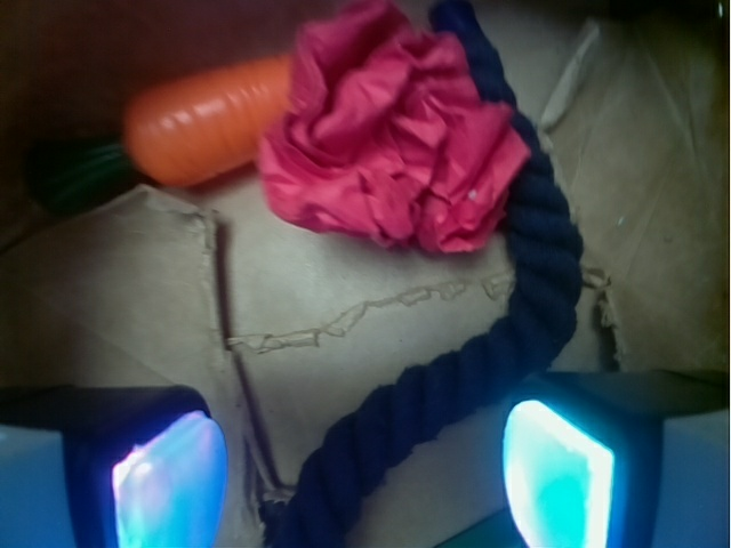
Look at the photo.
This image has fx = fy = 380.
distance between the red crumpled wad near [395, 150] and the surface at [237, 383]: 8.2 cm
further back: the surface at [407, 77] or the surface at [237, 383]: The surface at [237, 383]
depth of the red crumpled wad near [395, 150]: 8.6 cm
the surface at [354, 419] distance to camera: 9.4 cm
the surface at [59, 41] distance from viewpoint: 8.7 cm
